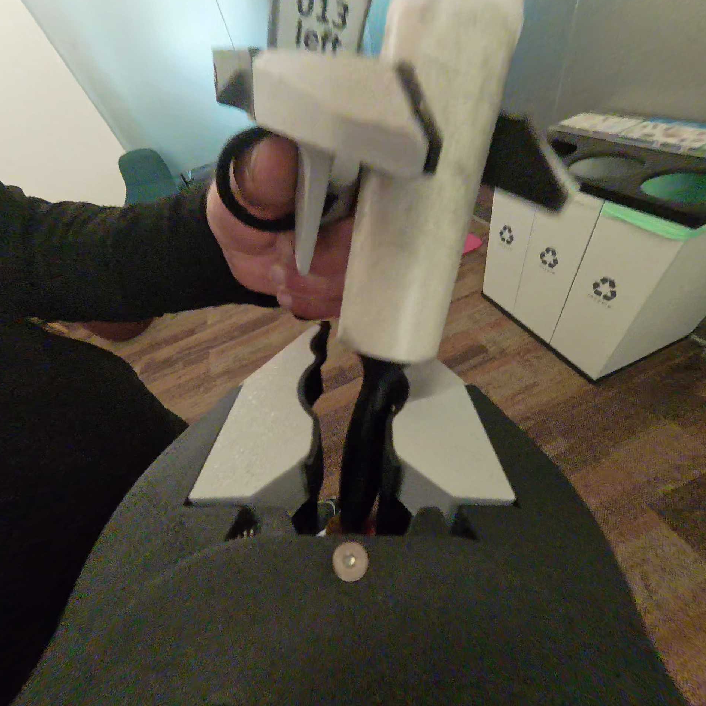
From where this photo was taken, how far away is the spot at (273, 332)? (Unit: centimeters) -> 203.4cm
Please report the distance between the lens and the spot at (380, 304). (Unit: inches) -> 3.0in
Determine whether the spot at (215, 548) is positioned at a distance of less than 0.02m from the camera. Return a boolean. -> false
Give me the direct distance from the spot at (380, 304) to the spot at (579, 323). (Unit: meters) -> 1.496m
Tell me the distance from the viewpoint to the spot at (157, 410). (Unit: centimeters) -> 33.9cm
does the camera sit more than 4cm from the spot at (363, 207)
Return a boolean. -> true
